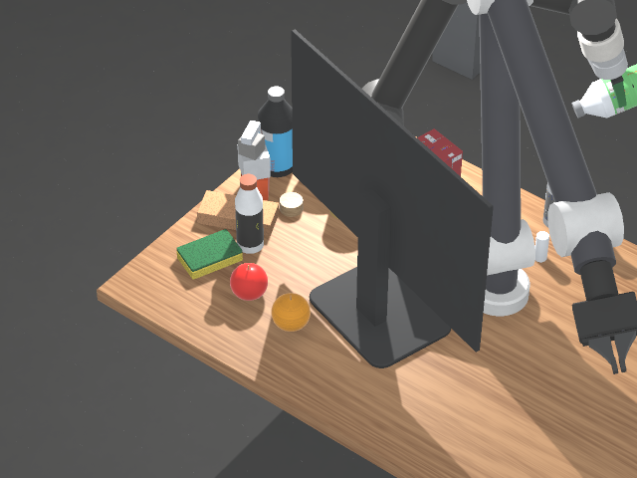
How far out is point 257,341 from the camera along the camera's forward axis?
315.7 centimetres

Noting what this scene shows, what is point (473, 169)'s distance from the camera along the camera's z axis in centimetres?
347.0

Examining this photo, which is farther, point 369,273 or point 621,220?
point 369,273

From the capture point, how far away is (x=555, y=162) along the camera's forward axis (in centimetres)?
278.7

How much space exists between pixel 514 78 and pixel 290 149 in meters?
0.678

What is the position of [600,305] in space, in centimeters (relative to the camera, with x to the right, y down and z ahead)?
(41.7, 9.8, 271.5)

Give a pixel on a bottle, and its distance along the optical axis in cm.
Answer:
[277,131], 337.4 cm

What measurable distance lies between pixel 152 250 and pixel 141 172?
124.4cm

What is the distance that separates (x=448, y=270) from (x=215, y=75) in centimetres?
200.6

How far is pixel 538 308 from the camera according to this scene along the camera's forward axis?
126.52 inches

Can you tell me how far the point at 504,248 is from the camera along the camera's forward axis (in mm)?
3112

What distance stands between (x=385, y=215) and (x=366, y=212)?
3.7 cm

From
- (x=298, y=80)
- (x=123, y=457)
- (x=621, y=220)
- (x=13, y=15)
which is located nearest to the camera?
(x=621, y=220)

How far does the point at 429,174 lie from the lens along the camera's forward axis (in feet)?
9.321

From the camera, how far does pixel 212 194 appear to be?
133.00 inches

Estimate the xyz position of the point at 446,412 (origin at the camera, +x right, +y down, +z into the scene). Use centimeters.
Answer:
(21.2, 28.8, 304.3)

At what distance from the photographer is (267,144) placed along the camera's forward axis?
3.402 meters

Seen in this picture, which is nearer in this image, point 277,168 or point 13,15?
point 277,168
